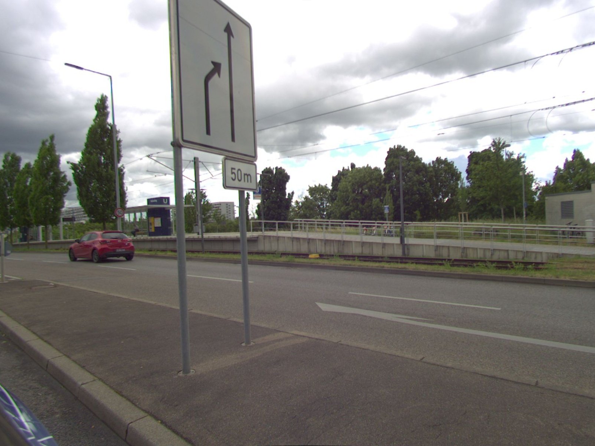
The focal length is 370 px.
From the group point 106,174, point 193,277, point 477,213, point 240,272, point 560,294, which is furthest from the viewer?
point 477,213

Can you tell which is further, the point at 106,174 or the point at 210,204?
the point at 210,204

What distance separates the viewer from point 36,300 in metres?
7.43

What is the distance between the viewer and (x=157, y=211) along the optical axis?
35.1 m

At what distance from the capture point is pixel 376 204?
136ft

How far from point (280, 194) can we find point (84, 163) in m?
34.7

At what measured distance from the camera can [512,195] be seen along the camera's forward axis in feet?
96.4

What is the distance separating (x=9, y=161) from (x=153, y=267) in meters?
36.8

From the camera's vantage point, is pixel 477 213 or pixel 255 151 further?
pixel 477 213

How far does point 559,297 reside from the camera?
694cm

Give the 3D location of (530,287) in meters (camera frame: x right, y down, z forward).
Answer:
(5.19, 1.41, 8.08)

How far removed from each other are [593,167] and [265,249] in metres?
37.5

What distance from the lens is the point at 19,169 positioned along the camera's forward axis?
1596 inches

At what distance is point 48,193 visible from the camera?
3265cm

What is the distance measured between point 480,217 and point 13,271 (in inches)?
1515

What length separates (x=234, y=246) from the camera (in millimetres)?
25730

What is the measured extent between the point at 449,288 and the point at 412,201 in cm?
3495

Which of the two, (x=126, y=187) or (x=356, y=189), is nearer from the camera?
(x=126, y=187)

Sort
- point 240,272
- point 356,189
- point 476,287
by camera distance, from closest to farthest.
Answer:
point 476,287
point 240,272
point 356,189

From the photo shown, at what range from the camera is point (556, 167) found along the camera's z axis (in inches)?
1626

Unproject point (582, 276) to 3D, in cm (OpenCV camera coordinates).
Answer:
(671, 123, 853)

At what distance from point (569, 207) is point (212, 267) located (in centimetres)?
2781

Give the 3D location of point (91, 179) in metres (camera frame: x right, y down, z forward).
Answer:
(-13.84, -2.85, 25.37)
